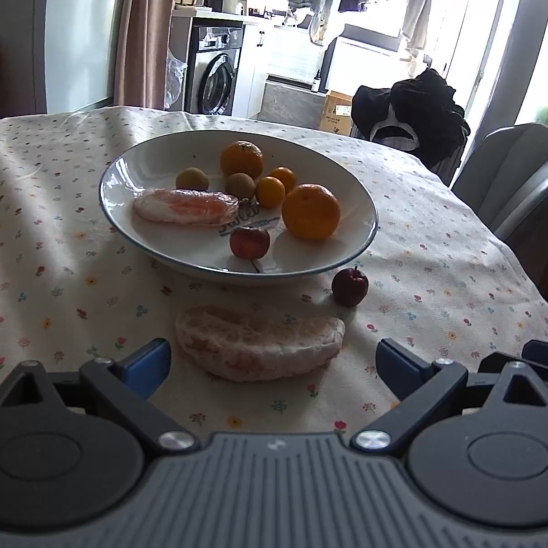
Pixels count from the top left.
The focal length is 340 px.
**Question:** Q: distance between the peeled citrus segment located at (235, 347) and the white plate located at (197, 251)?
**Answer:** 9.0 cm

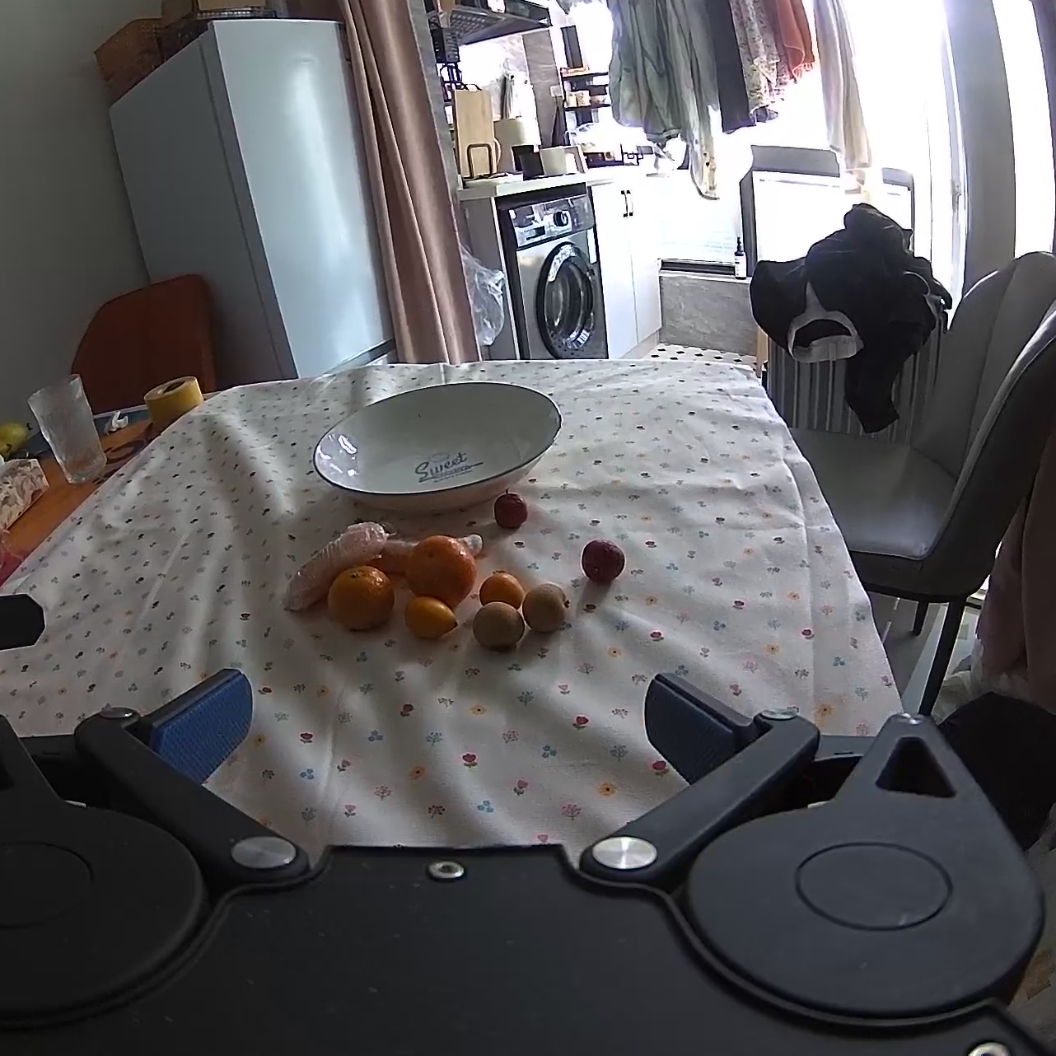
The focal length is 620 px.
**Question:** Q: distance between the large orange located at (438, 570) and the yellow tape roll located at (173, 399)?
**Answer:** 56.6 cm

